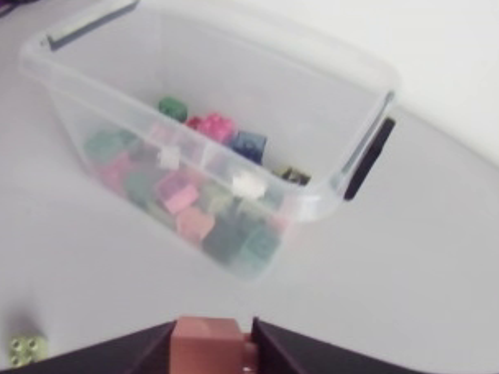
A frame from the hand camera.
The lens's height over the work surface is 32 cm.
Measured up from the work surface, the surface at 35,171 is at 0 cm.
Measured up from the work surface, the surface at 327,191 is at 17 cm.
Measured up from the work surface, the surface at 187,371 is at 22 cm.
